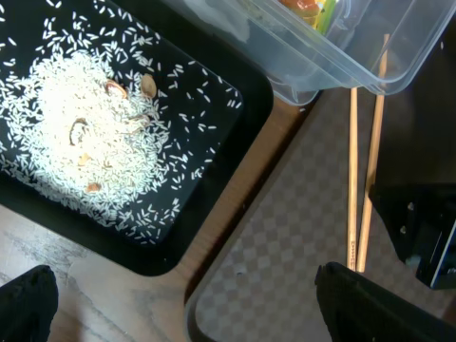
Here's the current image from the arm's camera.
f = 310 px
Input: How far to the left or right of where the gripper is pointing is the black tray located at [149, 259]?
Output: About 3.0 centimetres left, I think.
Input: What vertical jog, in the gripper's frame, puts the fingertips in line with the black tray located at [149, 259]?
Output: Shift 11.4 centimetres down.
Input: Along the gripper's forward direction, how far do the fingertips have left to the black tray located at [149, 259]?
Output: 13.5 centimetres more.
